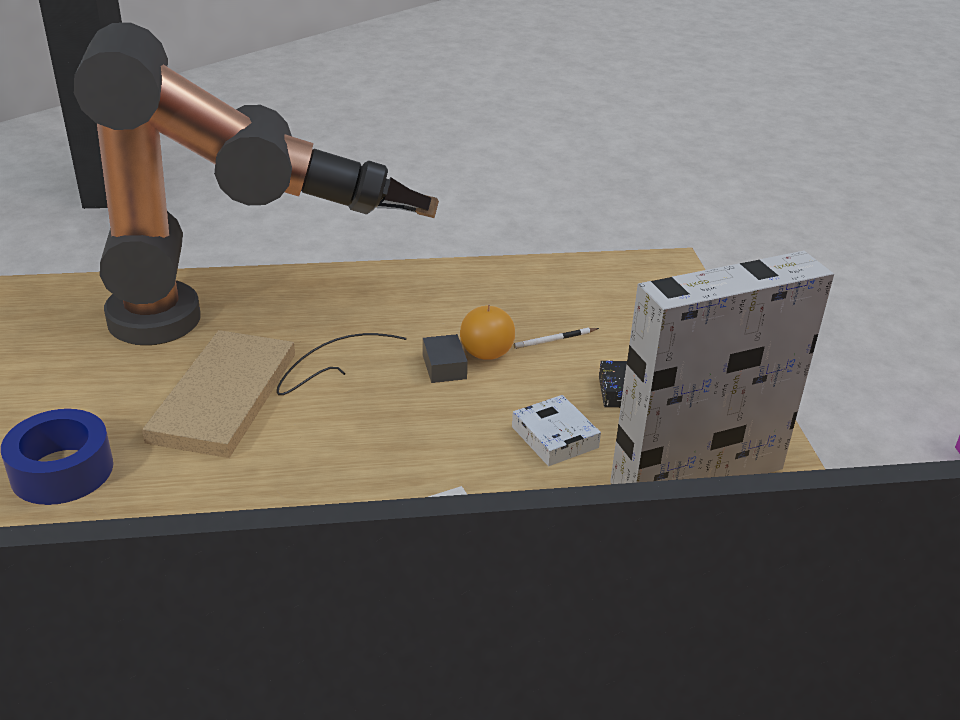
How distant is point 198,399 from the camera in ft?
4.324

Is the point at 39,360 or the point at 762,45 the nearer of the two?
the point at 39,360

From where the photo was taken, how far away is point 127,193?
1.341 m

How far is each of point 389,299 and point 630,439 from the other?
52.3 centimetres

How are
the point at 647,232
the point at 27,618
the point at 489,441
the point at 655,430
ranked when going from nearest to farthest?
the point at 27,618
the point at 655,430
the point at 489,441
the point at 647,232

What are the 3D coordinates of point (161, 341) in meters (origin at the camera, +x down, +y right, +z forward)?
(-0.025, -0.438, 1.446)

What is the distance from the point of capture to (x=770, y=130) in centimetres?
374.3

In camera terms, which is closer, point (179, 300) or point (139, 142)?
point (139, 142)

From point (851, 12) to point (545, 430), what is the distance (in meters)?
4.326

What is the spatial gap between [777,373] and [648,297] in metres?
0.204

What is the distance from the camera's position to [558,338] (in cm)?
148.6

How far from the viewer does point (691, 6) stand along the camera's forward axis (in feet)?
16.075

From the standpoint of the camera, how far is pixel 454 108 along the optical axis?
381.6 centimetres

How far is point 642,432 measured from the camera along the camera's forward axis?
3.763 feet

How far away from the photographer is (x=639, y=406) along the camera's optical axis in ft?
3.744

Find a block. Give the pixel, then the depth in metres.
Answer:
[444,358], 1.396 metres

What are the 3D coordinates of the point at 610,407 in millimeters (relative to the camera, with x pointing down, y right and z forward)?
(62, 170, 1368)

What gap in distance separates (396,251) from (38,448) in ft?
5.865
